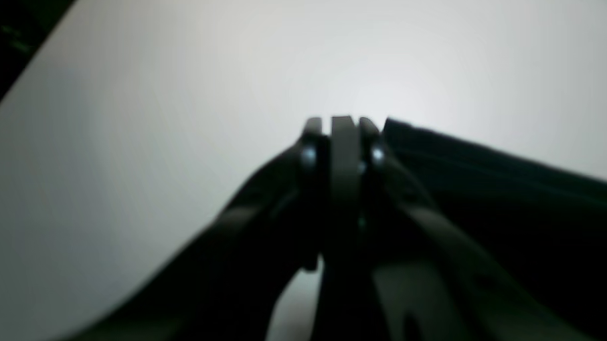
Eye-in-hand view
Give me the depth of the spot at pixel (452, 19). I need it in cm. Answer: 27.9 cm
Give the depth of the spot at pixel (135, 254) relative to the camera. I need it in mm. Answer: 248 mm
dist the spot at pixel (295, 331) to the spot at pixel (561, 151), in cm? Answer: 20.3 cm
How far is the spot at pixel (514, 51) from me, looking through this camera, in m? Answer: 0.259 m
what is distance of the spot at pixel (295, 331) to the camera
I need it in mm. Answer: 209 mm
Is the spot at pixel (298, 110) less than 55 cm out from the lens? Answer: Yep
